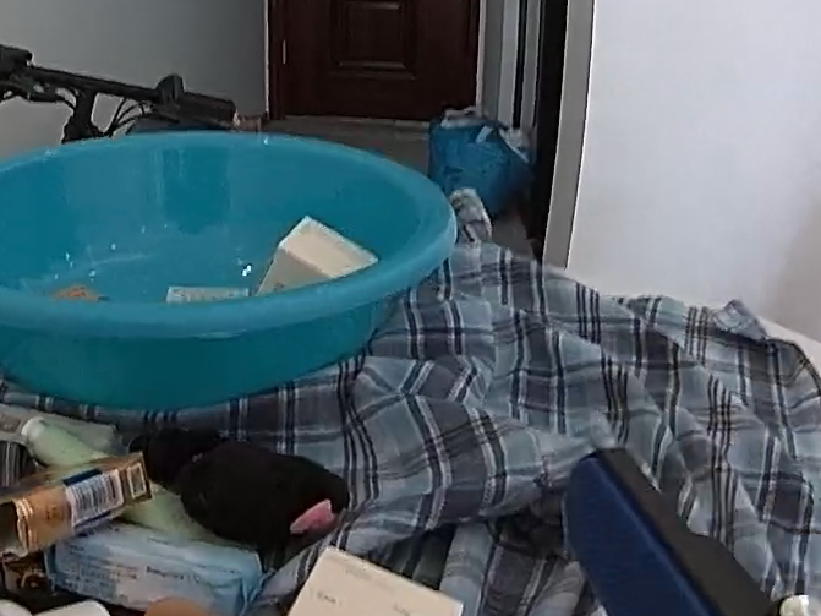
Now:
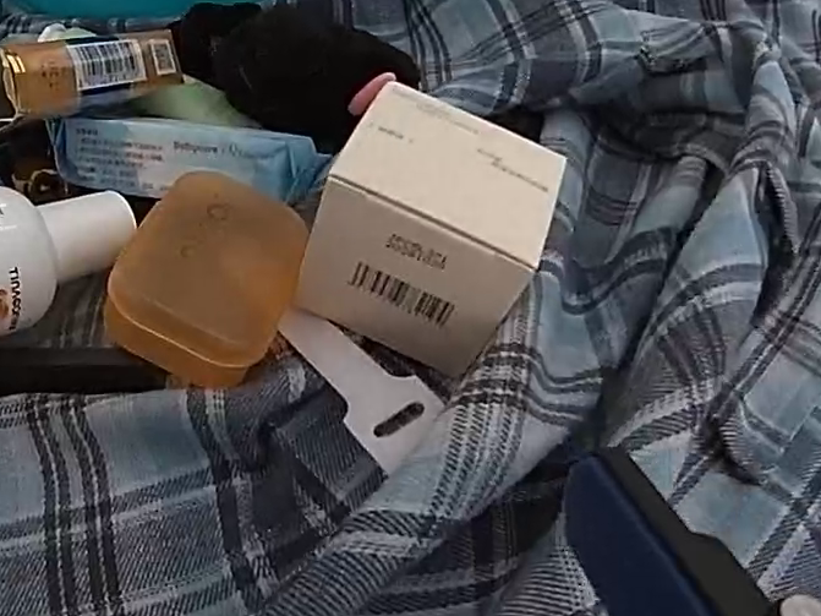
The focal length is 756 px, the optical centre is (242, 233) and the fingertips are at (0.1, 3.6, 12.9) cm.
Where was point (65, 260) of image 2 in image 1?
out of view
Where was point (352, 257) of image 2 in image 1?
out of view
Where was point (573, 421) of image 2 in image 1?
out of view
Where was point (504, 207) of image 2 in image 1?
out of view
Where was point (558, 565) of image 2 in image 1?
out of view
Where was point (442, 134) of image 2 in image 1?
[365, 594]
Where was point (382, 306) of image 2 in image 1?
out of view
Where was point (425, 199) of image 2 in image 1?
out of view
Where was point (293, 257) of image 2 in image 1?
out of view
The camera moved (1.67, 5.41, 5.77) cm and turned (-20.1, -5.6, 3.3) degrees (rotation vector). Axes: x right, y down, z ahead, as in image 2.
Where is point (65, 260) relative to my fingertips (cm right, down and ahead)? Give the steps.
Match in image 1: out of view, so can't triangulate
Depth by eye ≈ 19.8 cm
Right of the camera = (x - centre x) · depth / focal length = (65 - 242) · 19.8 / 756 = -4.6 cm
Down from the camera = (y - centre y) · depth / focal length = (260 - 233) · 19.8 / 756 = 0.7 cm
From the fingertips = (right, down, depth) - fingertips = (-4.6, 0.7, 19.8) - (0.1, 3.6, 12.9) = (-4.7, -2.9, 6.9) cm
Between the fingers? no
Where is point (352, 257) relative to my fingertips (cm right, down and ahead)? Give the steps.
Match in image 1: out of view, so can't triangulate
Depth by eye ≈ 17.7 cm
Right of the camera = (x - centre x) · depth / focal length = (352 - 242) · 17.7 / 756 = 2.6 cm
Down from the camera = (y - centre y) · depth / focal length = (257 - 233) · 17.7 / 756 = 0.6 cm
From the fingertips = (right, down, depth) - fingertips = (2.6, 0.6, 17.7) - (0.1, 3.6, 12.9) = (2.5, -3.0, 4.8) cm
Between the fingers? no
